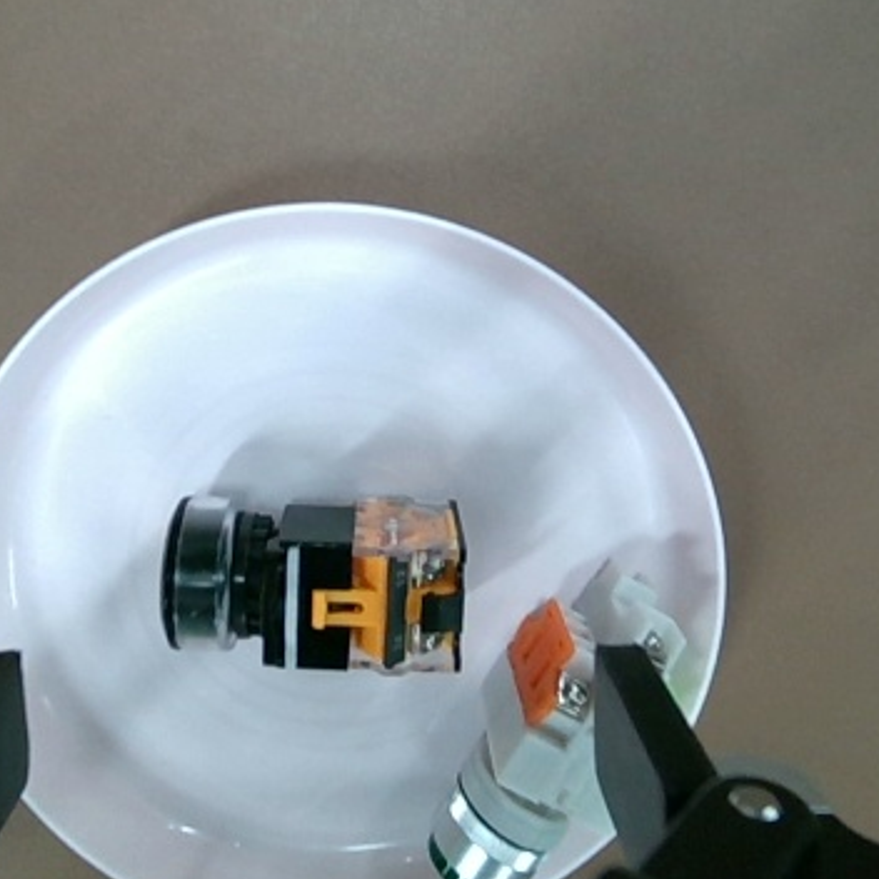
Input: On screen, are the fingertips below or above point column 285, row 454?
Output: below
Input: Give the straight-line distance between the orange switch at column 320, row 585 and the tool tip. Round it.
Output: 5 cm
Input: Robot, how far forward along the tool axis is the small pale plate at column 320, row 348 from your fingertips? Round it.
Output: 8 cm
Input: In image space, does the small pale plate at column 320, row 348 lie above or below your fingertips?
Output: above
